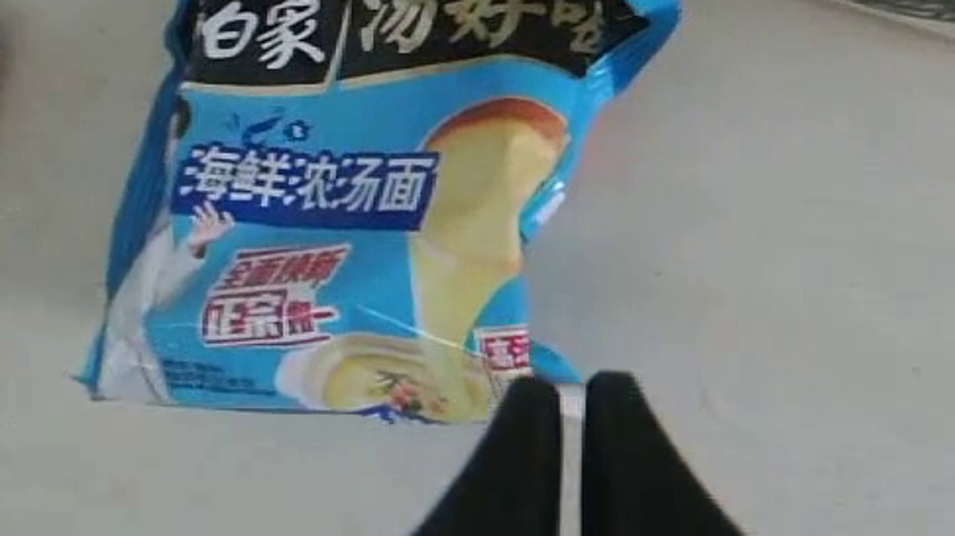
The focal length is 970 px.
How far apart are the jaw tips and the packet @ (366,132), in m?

about 0.156 metres

